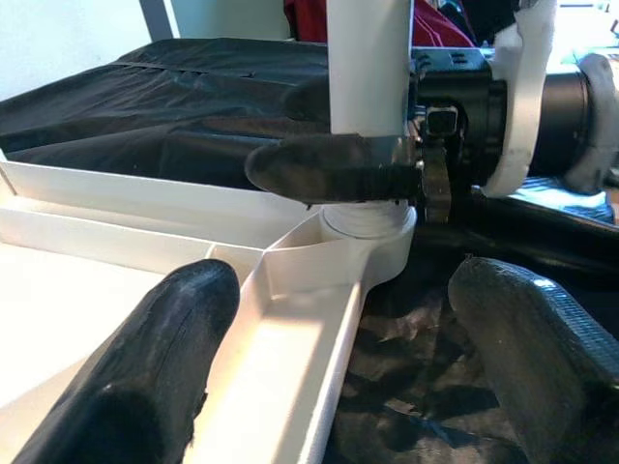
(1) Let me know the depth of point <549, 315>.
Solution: roughly 6.7 cm
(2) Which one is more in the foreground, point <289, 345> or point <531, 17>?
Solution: point <531, 17>
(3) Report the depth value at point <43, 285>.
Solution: roughly 20.8 cm
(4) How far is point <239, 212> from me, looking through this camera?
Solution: roughly 22.0 cm
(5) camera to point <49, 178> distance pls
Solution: roughly 25.5 cm
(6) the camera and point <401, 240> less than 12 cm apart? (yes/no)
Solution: no
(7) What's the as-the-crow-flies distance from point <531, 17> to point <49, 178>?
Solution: roughly 27.8 cm
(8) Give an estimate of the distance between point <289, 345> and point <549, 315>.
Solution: roughly 11.4 cm
